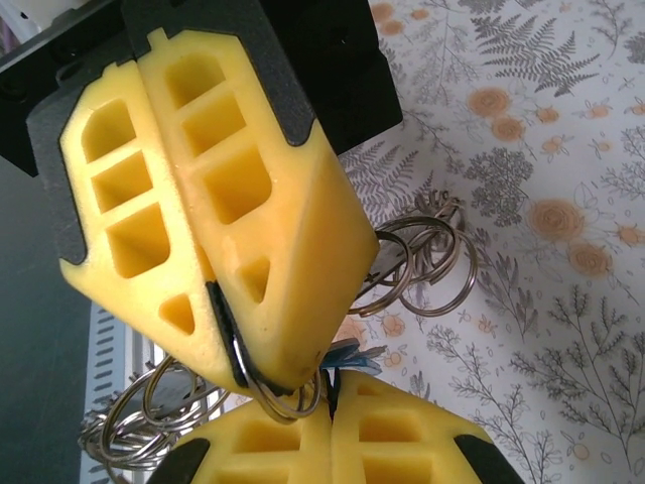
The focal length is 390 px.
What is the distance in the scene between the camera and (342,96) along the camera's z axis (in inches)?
4.59

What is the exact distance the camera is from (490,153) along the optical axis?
1.218 feet

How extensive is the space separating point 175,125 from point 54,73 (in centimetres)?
4.7

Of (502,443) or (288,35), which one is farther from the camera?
(502,443)

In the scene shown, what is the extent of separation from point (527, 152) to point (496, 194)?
5.4 cm

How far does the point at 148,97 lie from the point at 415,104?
0.394 m

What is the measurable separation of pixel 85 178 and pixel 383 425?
0.228ft

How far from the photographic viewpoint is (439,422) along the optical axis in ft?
0.217

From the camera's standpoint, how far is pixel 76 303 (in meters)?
0.407

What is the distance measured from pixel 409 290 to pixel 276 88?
28.3 centimetres

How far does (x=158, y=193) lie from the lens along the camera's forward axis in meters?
0.065

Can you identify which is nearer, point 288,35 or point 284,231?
point 284,231

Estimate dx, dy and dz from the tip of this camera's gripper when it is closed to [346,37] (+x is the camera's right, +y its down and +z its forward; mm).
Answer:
(4, -91, 13)

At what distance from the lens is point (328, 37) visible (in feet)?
0.345

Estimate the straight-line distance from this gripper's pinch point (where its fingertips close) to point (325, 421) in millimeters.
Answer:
26

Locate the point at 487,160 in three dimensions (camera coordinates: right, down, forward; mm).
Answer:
(152, -76, 368)

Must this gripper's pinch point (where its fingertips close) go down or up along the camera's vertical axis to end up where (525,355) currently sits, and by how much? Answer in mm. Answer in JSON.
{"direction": "down", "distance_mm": 47}

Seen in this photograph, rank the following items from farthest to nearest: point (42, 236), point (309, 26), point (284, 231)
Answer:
point (42, 236) > point (309, 26) > point (284, 231)

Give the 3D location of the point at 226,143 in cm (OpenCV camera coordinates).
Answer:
(-1.6, -1.6, 6.4)

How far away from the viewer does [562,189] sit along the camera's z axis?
1.106 feet

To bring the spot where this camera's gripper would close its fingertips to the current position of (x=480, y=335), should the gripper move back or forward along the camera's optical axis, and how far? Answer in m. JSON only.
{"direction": "forward", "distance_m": 0.205}

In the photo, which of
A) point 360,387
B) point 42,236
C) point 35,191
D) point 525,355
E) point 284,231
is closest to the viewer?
point 284,231

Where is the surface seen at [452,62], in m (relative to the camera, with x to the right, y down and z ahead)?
(0.142, -0.202, 0.439)

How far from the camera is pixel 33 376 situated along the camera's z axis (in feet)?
1.236

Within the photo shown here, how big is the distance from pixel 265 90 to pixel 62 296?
44.9 cm

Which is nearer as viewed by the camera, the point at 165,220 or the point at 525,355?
the point at 165,220

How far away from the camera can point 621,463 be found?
24.3cm
